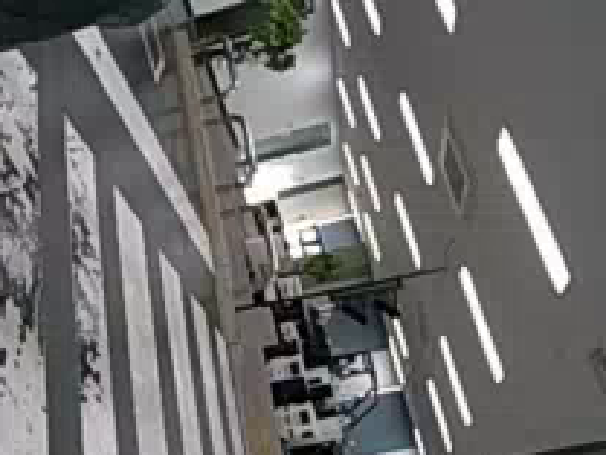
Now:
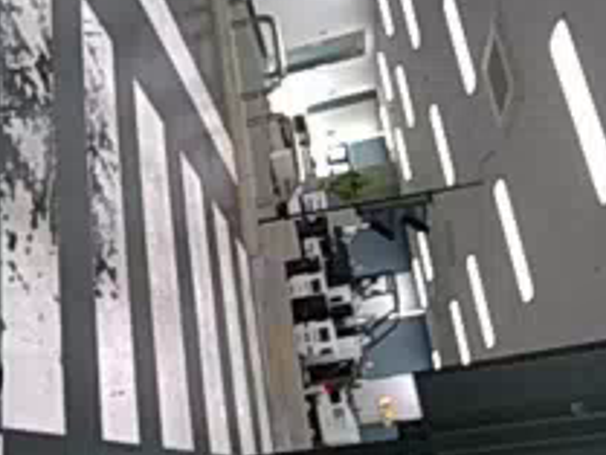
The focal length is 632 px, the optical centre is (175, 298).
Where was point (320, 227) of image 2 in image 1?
[296, 310]
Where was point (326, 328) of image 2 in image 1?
[306, 411]
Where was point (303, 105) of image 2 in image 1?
[274, 191]
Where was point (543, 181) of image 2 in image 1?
[503, 268]
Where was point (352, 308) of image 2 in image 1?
[331, 389]
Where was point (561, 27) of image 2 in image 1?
[504, 133]
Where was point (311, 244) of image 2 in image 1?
[288, 328]
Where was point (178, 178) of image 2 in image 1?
[157, 275]
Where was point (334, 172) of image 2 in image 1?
[308, 253]
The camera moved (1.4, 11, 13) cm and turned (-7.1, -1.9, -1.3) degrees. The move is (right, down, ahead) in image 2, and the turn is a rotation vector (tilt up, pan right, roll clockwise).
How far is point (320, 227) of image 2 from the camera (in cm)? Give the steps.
Match in image 1: (296, 310)
Lens distortion: small
Without the rotation = (296, 310) rotated by (7.1, 1.9, 1.3) degrees = (319, 234)
Parallax in y = 234 - 227 = 7 px, too small to triangulate
Estimated depth ~ 876.3 cm
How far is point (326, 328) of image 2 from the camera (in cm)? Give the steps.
Match in image 1: (306, 411)
Lens distortion: small
Without the rotation = (306, 411) rotated by (7.1, 1.9, 1.3) degrees = (324, 335)
Parallax in y = 335 - 328 = 7 px, too small to triangulate
Estimated depth ~ 892.5 cm
